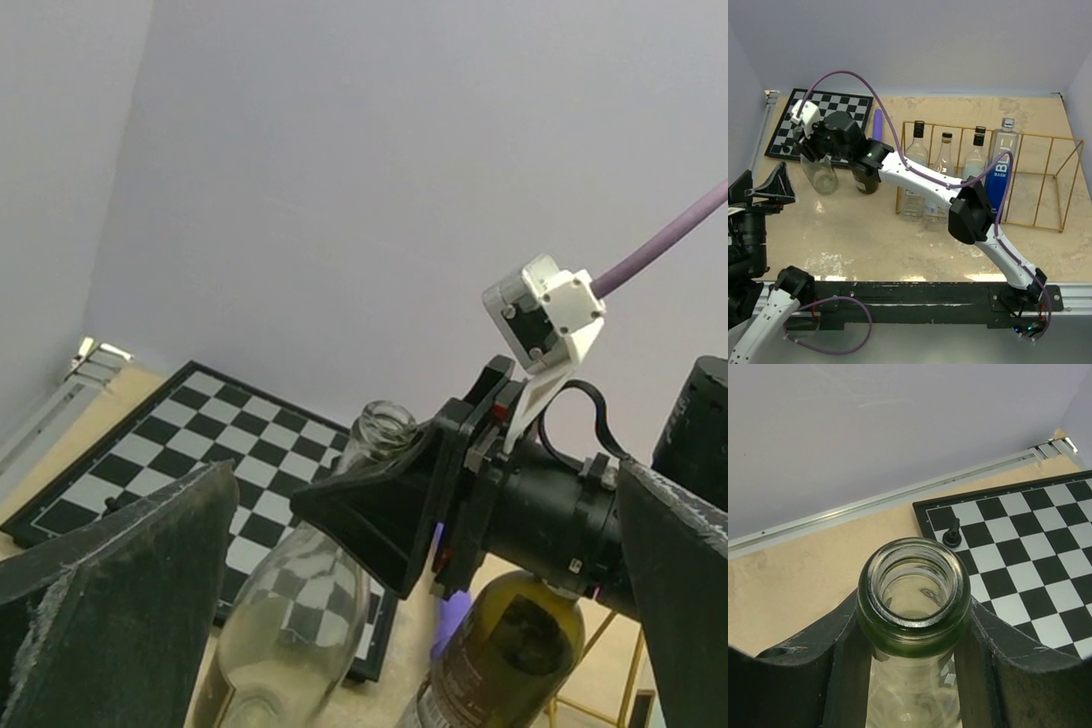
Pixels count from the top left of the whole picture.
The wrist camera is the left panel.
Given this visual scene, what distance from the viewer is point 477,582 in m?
0.68

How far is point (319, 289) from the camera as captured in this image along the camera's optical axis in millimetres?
770

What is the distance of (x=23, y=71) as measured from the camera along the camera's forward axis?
50.9 cm

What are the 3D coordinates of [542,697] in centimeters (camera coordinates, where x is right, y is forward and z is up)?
(10.9, 38.2, -20.3)

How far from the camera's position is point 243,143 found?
0.71m

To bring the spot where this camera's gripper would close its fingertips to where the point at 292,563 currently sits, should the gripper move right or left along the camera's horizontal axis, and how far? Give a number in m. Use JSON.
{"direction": "left", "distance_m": 0.053}

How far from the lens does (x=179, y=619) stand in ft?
0.40

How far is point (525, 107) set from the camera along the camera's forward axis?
25.84 inches

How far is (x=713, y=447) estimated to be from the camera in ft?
0.75

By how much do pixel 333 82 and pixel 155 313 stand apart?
13.23 inches

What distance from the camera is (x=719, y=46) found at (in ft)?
1.98

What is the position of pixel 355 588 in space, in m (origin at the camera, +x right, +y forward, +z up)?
(-0.004, 0.380, -0.130)

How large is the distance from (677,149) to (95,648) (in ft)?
2.38

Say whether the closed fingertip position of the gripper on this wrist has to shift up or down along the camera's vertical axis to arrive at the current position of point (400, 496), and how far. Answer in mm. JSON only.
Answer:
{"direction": "down", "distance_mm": 32}

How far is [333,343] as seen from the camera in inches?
31.42

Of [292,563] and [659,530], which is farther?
[292,563]

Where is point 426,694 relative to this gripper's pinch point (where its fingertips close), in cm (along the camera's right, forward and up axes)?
(2.8, 28.1, -19.4)

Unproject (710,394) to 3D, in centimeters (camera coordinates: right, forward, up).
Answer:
(13.0, 22.8, -1.2)

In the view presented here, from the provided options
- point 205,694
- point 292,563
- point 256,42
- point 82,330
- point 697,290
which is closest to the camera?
point 292,563

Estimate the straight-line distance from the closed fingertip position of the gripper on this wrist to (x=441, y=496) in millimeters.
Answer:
129

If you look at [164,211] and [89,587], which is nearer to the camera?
[89,587]

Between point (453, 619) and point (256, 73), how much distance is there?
0.56 meters

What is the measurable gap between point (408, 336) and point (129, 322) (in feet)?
1.08

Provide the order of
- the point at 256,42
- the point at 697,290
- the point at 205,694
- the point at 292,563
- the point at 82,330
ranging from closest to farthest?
the point at 292,563
the point at 205,694
the point at 256,42
the point at 697,290
the point at 82,330

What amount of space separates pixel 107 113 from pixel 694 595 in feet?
2.28

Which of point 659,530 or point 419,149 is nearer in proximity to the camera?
point 659,530

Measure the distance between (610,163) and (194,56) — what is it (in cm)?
43.8
